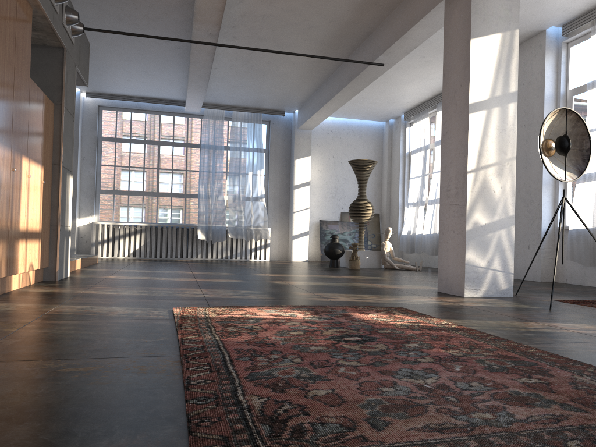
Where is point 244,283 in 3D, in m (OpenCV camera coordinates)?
(-0.92, 0.59, 6.25)

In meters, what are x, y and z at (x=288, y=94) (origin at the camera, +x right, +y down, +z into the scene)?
(-0.73, -3.29, 12.09)

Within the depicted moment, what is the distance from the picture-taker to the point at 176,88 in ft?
38.9

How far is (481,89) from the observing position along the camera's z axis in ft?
17.8

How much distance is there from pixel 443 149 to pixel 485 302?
75.2 inches

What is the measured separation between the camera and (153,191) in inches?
511

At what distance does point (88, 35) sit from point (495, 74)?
6.95m

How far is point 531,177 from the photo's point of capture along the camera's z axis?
27.4 feet

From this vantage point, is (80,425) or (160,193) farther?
(160,193)

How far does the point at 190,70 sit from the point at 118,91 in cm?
410

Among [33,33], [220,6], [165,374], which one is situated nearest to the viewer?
[165,374]

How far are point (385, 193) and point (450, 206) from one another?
8833 mm

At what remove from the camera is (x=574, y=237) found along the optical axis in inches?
294

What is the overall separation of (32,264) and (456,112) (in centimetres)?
473

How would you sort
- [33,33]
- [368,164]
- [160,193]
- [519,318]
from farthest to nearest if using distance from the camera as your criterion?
[160,193]
[368,164]
[33,33]
[519,318]

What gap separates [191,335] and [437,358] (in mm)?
1292

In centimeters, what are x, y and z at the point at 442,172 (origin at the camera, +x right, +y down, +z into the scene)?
(139, -71, 588)

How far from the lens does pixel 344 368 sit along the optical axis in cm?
213

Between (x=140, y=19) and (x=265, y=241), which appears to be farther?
(x=265, y=241)

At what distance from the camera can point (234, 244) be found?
1321cm

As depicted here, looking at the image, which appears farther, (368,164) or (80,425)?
(368,164)

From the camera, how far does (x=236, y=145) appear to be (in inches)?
525

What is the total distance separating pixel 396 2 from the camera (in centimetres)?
732
